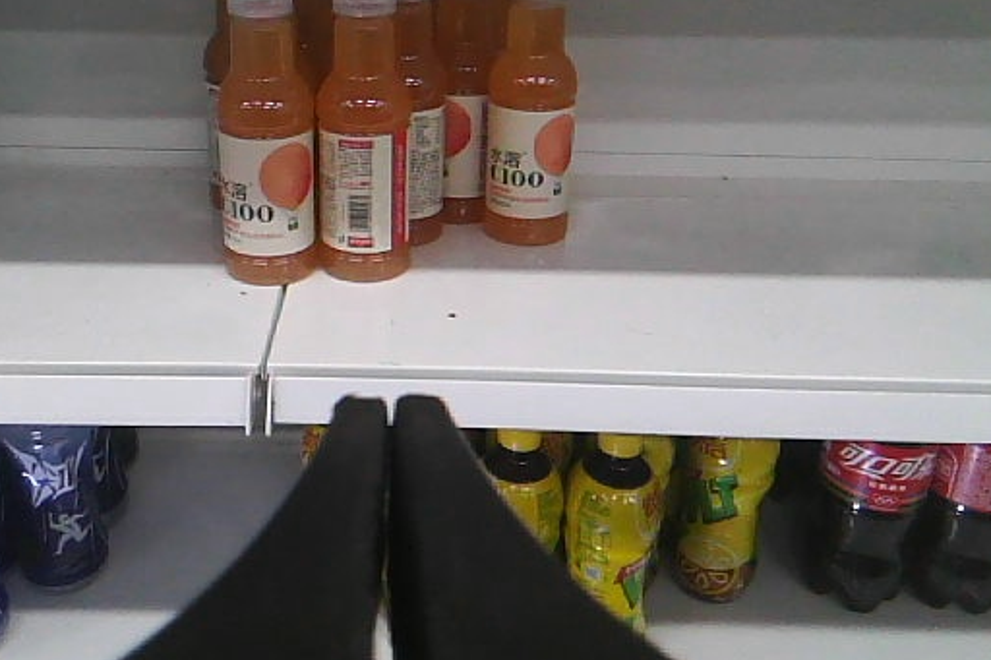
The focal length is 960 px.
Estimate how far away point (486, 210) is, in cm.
73.0
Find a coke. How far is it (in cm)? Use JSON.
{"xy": [871, 488], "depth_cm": 72.8}
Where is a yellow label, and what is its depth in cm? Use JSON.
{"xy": [726, 480], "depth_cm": 73.5}
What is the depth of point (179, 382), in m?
0.551
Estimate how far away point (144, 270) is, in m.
0.671
